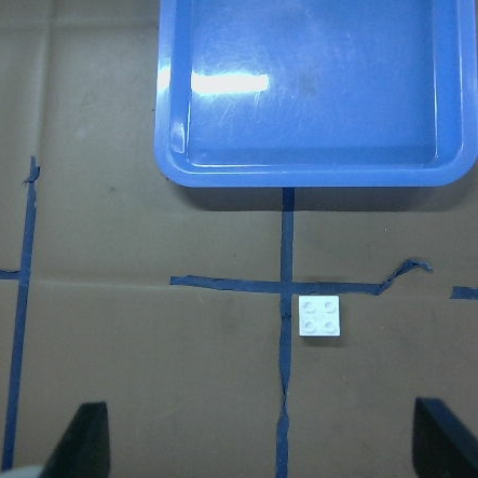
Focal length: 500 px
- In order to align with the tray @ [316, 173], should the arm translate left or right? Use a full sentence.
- With respect to the fingers, the tray @ [316, 173] is located on the right.
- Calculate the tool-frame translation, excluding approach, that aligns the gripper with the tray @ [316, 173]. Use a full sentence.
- The alignment correction needed for the tray @ [316, 173] in the end effector's frame is 6 cm to the right and 8 cm up.
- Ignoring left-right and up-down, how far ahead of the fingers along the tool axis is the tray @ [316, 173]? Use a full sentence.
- The approach depth from the fingertips to the tray @ [316, 173] is about 25 cm.
